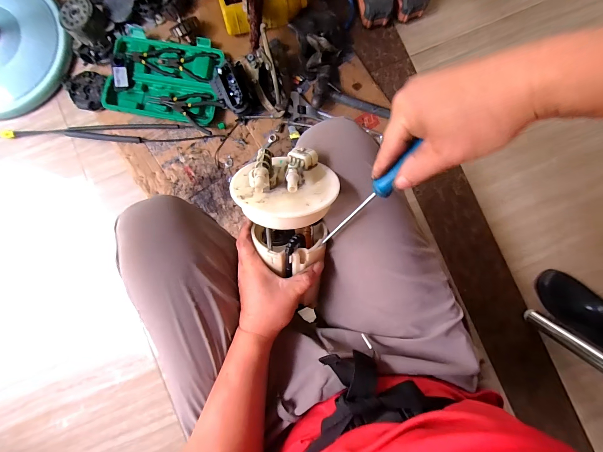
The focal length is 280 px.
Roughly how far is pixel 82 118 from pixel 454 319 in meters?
1.011

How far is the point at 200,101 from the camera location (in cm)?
76.9

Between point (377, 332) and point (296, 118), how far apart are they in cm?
60.4

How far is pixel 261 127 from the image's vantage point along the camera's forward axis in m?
0.778

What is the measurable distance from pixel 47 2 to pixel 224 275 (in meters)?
1.080

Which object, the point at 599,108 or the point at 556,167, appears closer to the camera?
the point at 599,108

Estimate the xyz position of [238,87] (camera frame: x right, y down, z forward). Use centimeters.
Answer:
(-15.9, -35.1, 71.4)

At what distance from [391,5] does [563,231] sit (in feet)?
2.537

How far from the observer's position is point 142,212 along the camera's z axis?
336 mm

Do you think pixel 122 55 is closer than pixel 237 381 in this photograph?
No

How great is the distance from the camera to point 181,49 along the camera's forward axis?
785mm

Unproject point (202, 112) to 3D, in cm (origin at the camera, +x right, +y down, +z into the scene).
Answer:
(-27.1, -30.9, 76.9)

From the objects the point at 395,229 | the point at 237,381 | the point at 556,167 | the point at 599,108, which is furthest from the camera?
the point at 556,167

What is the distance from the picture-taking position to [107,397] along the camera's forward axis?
0.707 metres

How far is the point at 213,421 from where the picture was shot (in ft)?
0.957

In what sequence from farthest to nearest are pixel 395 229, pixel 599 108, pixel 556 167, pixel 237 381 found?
pixel 556 167
pixel 395 229
pixel 237 381
pixel 599 108

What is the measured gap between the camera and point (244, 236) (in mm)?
353

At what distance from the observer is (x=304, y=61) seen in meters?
0.791

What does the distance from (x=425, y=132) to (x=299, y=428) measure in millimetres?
330

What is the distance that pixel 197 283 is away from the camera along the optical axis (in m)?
0.332

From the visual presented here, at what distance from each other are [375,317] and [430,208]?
51.1 cm

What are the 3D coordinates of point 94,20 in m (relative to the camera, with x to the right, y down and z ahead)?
(-0.561, -0.556, 0.764)

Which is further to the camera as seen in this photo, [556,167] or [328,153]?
[556,167]
